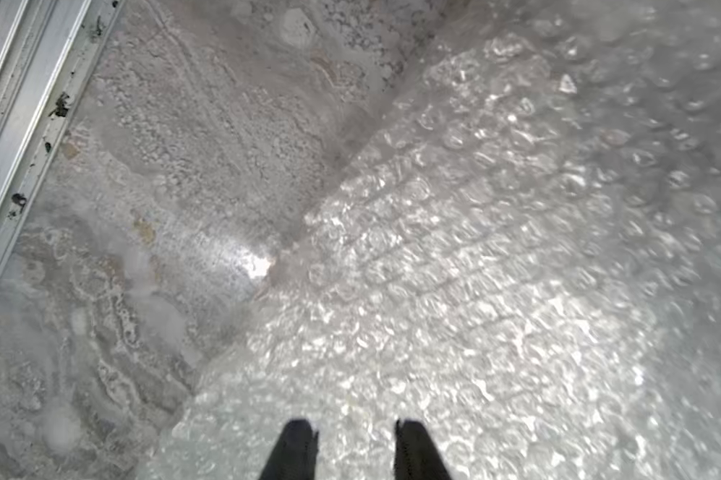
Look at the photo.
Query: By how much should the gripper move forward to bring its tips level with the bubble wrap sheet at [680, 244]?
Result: 0.065 m.
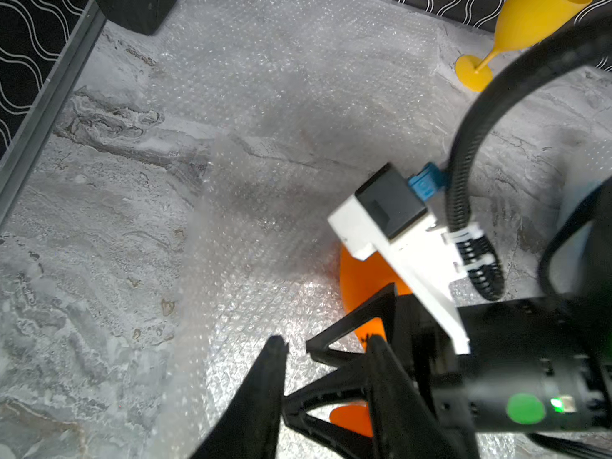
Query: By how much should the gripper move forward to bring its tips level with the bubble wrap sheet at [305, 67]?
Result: 0.400 m.
